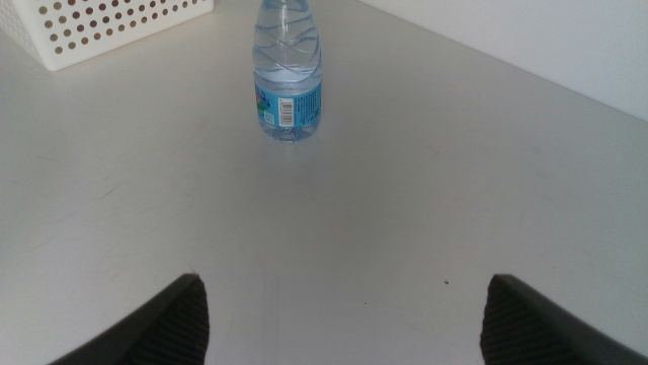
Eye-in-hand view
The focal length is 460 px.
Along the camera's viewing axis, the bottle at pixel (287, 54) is 40.2 cm out.
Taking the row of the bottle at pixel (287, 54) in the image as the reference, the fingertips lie below it.
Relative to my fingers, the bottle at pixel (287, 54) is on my left.
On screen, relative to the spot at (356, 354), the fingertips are higher.
